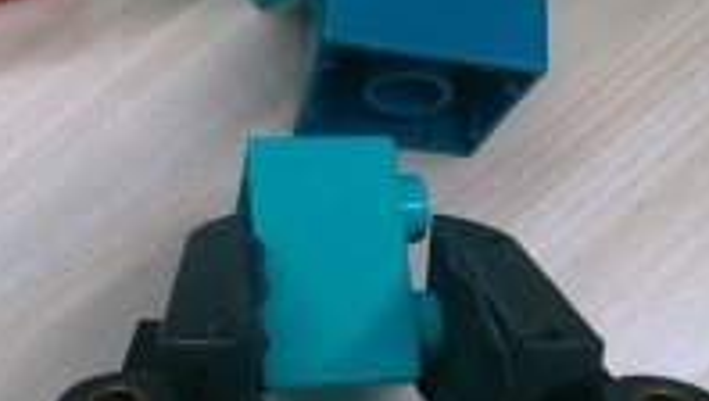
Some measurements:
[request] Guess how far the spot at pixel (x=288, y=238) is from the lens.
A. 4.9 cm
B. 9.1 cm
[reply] B
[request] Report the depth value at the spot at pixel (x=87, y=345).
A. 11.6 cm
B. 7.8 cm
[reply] A
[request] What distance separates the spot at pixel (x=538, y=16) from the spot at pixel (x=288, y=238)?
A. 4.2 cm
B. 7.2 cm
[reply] A
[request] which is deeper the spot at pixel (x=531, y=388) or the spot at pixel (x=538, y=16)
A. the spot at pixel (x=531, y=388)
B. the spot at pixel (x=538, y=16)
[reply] B
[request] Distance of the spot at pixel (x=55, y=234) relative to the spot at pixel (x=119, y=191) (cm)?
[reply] 1.2 cm
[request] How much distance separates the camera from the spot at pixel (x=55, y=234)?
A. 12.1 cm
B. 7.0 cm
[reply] A
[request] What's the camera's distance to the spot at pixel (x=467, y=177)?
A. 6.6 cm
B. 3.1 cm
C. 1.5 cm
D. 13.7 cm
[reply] D
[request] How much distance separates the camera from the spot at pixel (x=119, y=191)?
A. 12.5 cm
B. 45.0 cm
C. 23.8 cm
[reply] A
